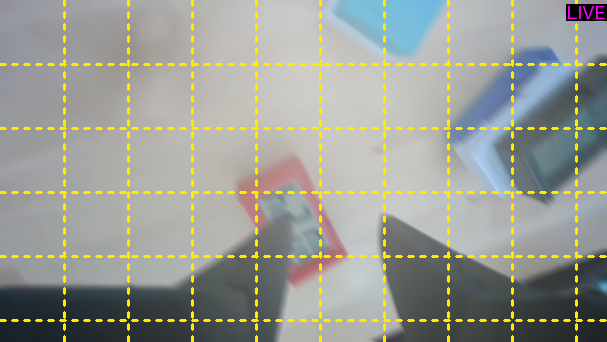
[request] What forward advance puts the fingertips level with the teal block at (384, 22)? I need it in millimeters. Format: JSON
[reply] {"estimate_mm": 32}
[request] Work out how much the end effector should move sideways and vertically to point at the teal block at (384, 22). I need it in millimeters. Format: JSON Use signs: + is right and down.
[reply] {"right_mm": 19, "down_mm": -70}
